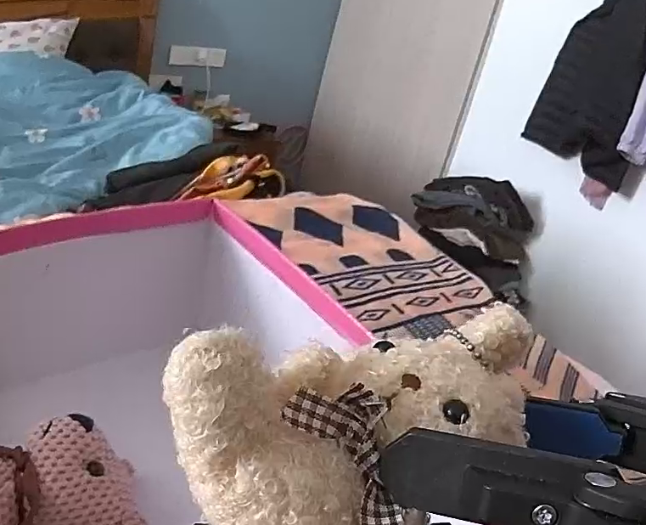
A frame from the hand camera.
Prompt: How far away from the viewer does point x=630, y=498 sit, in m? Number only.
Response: 0.08

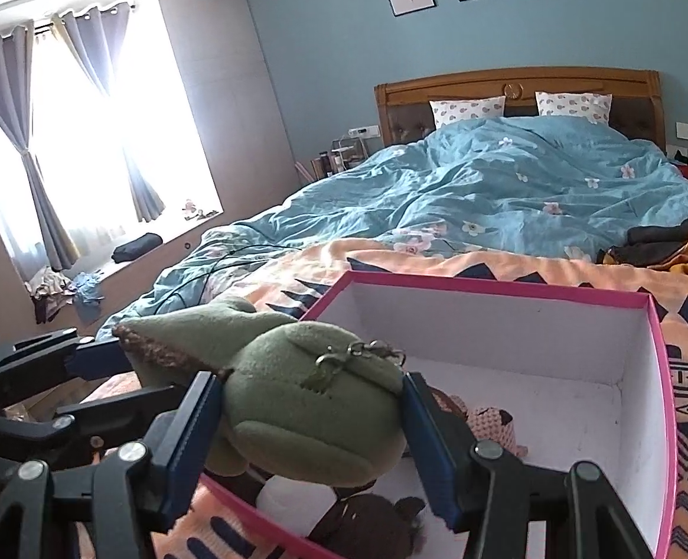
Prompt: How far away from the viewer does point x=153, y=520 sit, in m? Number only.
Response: 0.06

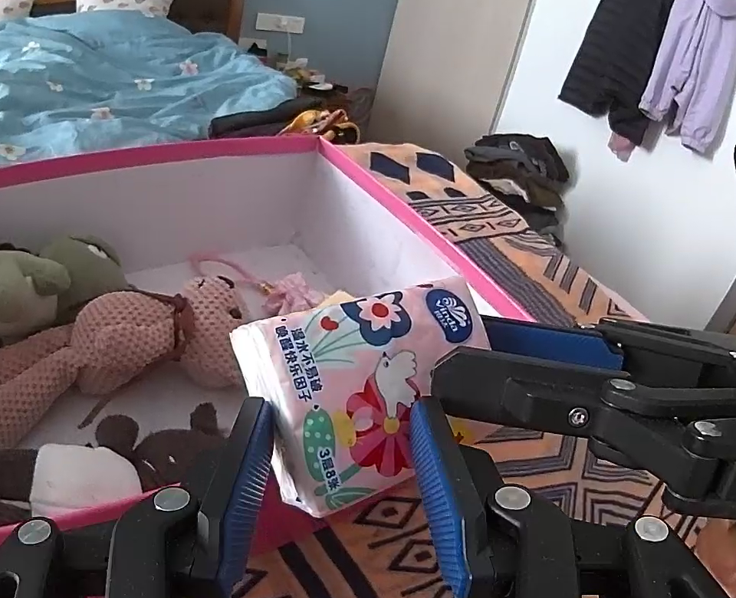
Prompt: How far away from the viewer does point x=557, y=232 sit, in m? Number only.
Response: 1.68

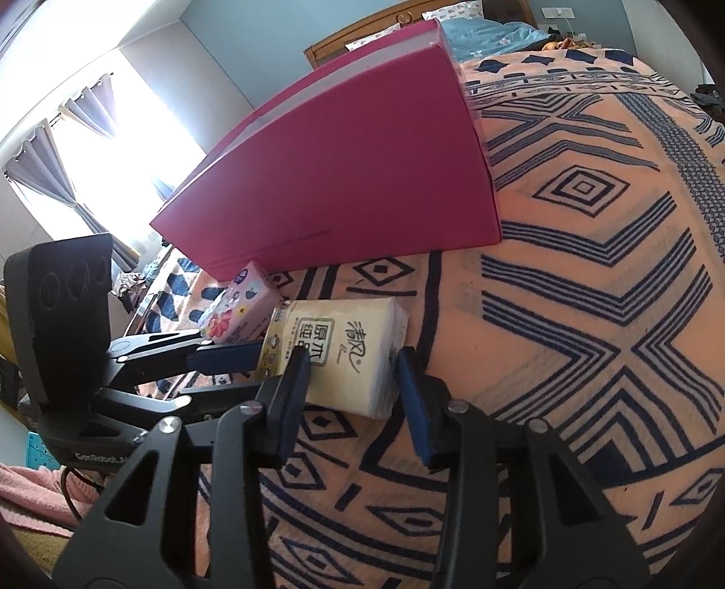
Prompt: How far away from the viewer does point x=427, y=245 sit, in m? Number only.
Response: 0.15

